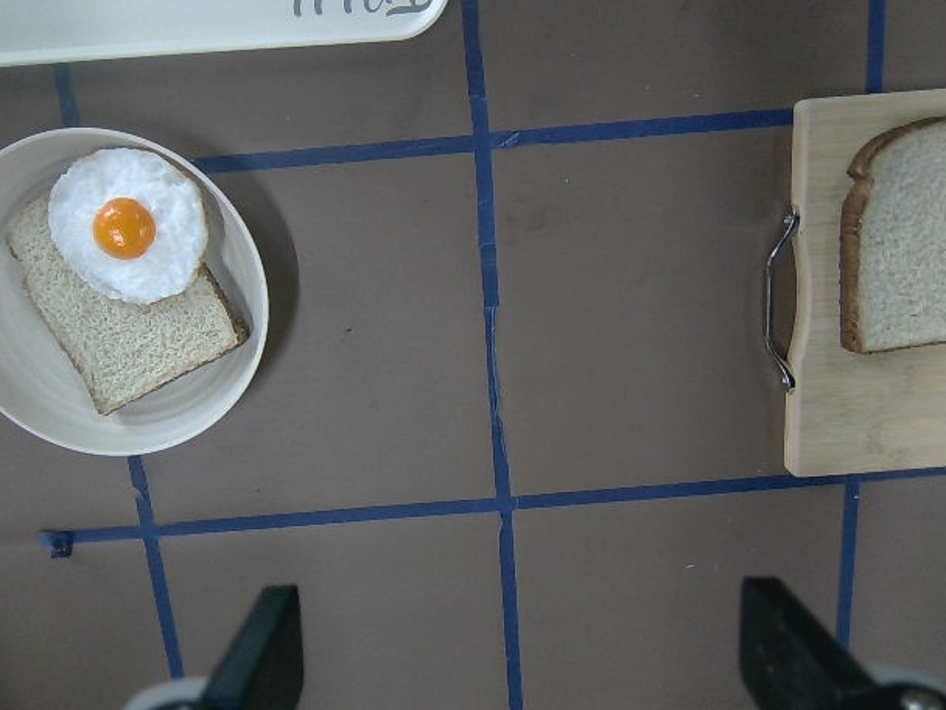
What's the remaining forward stroke to the bread at pixel (900, 207)? Use centimetres. Answer in JSON.
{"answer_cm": 27.6}

Q: lateral offset of the bread at pixel (900, 207) from the end effector's fingertips. Use centimetres. Answer in JSON. Use signs: + is right.
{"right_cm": 24.3}

Measure how far the bread at pixel (900, 207) sits above or below the gripper's centerline in the wrist view. Use centimetres. Answer in JSON. Use signs: + is up.
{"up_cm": 10.3}

